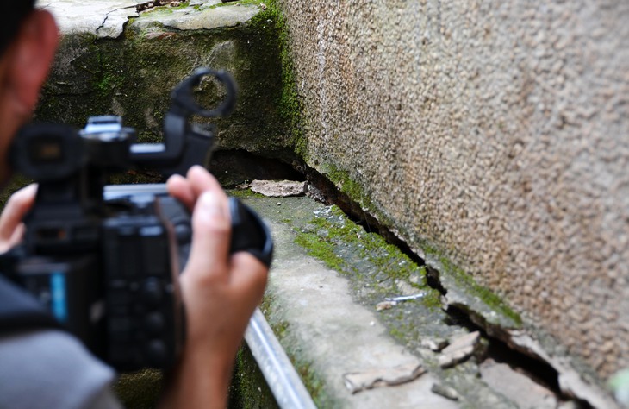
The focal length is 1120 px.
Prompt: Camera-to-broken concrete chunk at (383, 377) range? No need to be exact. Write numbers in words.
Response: Two hundred six centimetres.

